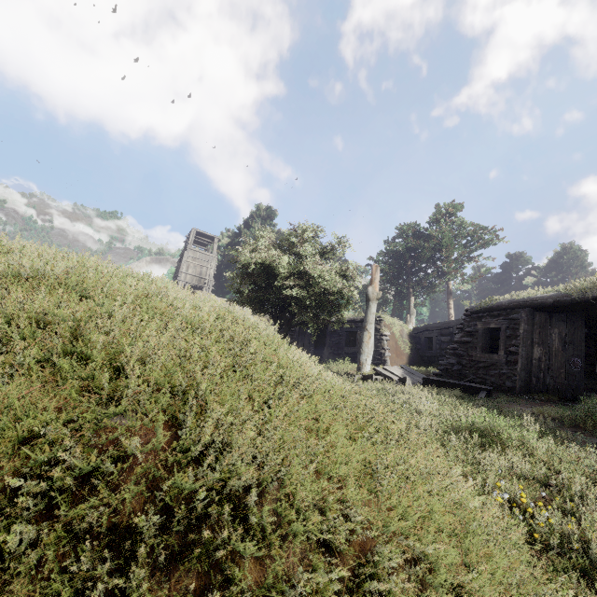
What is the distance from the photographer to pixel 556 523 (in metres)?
2.56

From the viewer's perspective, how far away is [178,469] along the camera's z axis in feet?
4.76

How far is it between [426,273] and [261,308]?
1957cm

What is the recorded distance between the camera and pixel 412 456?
2043mm

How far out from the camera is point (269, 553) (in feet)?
4.04

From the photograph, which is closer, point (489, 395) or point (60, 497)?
point (60, 497)

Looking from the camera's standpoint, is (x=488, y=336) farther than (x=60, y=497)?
Yes

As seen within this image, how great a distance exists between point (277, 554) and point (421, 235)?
31421 millimetres

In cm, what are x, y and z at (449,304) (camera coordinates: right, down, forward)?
(1371, 55, 2717)

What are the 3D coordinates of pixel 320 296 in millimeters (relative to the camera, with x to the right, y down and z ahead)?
(955, -102, 13008)

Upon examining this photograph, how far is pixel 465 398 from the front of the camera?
7.21 metres

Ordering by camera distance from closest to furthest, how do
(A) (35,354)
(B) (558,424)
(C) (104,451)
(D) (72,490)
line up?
1. (D) (72,490)
2. (C) (104,451)
3. (A) (35,354)
4. (B) (558,424)

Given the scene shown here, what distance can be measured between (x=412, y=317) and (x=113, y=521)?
18837 mm

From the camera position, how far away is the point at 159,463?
4.53 feet

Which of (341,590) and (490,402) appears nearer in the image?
(341,590)

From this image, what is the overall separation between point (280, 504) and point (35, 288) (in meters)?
2.07

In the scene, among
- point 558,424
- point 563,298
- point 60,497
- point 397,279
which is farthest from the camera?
point 397,279

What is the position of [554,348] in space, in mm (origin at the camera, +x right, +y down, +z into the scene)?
(6983, 1361, 8141)

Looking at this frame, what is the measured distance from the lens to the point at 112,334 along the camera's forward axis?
6.24 feet

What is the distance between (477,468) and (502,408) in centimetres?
372

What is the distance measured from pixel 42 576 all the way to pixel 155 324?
1359 mm

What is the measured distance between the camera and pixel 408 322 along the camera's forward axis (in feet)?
59.6

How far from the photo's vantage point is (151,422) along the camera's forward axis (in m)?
1.53
